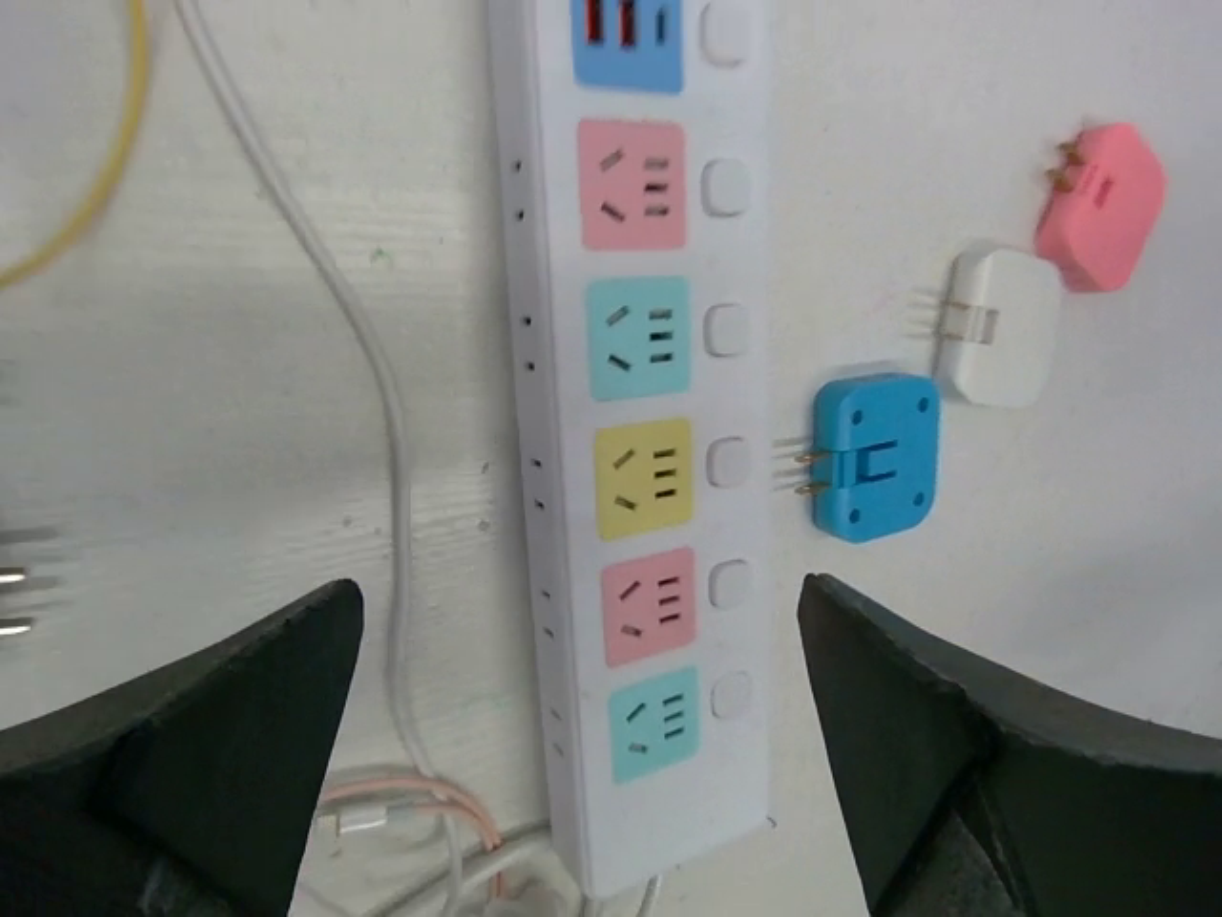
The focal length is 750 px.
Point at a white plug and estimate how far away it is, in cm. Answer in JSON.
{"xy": [1003, 306], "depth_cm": 30.8}
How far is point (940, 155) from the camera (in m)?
0.295
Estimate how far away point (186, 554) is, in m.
0.199
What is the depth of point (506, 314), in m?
0.227
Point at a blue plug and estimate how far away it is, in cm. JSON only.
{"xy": [875, 421], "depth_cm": 28.6}
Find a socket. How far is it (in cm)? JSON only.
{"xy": [638, 316], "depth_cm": 21.1}
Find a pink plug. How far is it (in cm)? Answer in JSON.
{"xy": [1110, 186], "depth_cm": 32.5}
